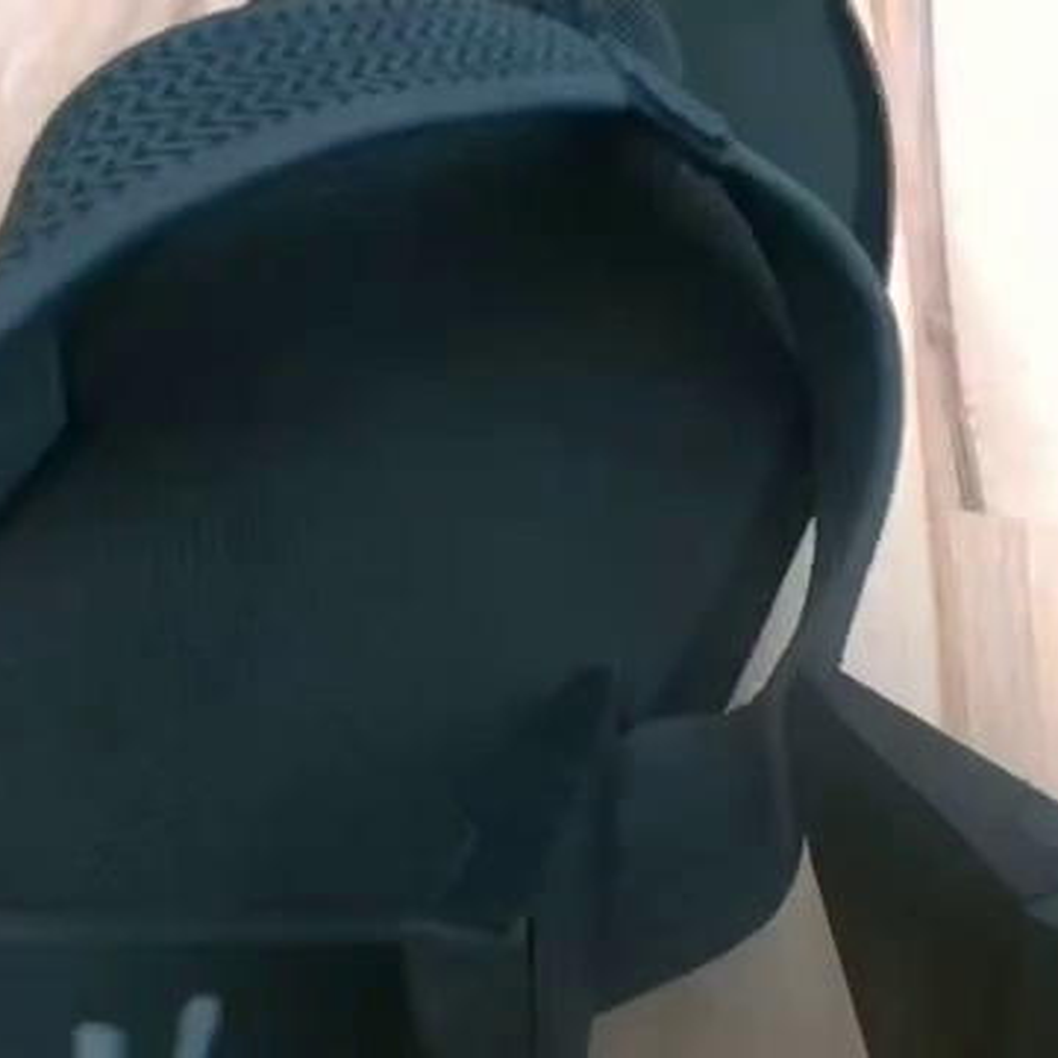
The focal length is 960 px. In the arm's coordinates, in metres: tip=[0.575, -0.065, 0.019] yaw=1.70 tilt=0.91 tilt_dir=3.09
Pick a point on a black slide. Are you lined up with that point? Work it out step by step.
Black slide: at (218, 730)
Spot straight below the gripper: (676, 750)
Error right in the picture: about -0.053 m
Error up in the picture: about -0.008 m, after correcting for the viewing angle (in raw pixels, the point is above the landing spot)
Picture right, in the arm's axes = (cos(yaw), sin(yaw)) = (cos(1.70), sin(1.70)) = (-0.129, 0.992)
Picture up, in the arm's axes = (-sin(yaw), cos(yaw)) = (-0.992, -0.129)
Move = error right * picture right + error up * picture up = -0.053 * (-0.129, 0.992) + (-0.008) * (-0.992, -0.129) = (0.015, -0.052) m
Target = tip + move = (0.575, -0.065) + (0.015, -0.052) = (0.590, -0.117) m
Length of the move = sqrt(0.015^2 + (-0.052)^2) = 0.054 m
Lined up (within 0.02 m)? 0.054 >= 0.02, so no
